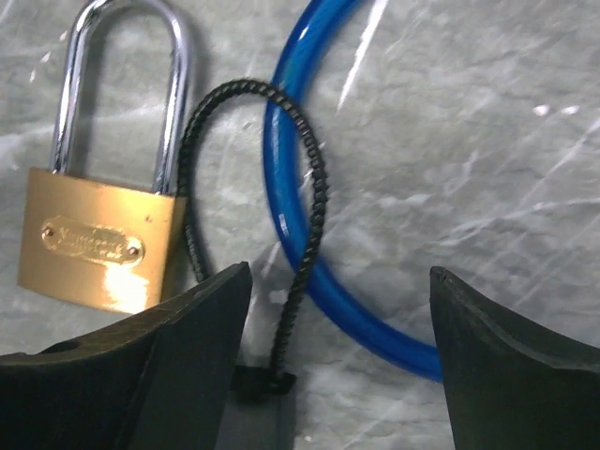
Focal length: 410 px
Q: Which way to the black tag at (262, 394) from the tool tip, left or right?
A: left
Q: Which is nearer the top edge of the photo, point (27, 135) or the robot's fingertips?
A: point (27, 135)
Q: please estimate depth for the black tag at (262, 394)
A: 146 mm
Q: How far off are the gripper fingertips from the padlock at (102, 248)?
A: 84 mm
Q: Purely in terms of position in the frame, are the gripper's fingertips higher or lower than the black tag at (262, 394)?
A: higher
